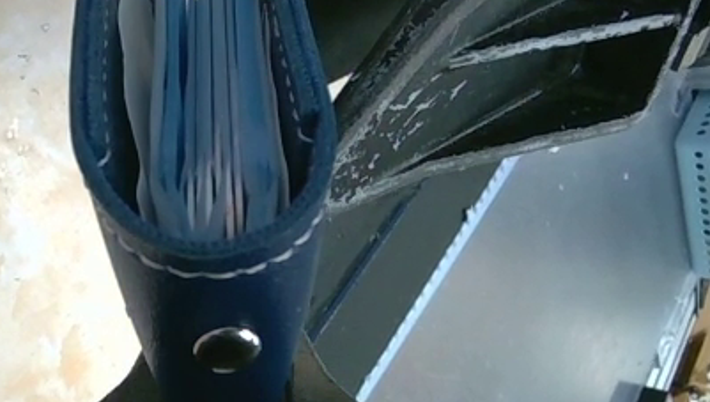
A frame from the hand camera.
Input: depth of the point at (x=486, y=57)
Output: The camera is 13.9cm from the point at (x=486, y=57).
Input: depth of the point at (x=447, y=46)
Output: The camera is 13.3cm from the point at (x=447, y=46).
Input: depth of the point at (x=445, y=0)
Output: The camera is 12.8cm from the point at (x=445, y=0).
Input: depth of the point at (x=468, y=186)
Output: The camera is 50.4cm from the point at (x=468, y=186).
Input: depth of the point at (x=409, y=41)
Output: The camera is 12.9cm from the point at (x=409, y=41).
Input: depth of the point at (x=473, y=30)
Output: The camera is 13.7cm from the point at (x=473, y=30).
